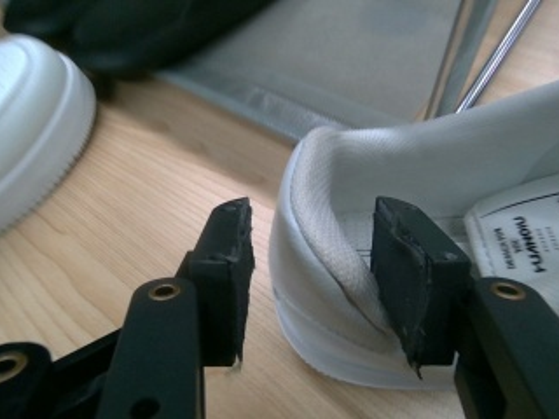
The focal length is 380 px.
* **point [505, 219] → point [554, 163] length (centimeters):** 2.9
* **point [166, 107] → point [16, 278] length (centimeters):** 14.6
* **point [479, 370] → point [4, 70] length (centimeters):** 28.2
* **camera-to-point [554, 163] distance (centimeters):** 15.4
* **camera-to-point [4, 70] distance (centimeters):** 22.9
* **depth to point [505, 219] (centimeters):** 16.0
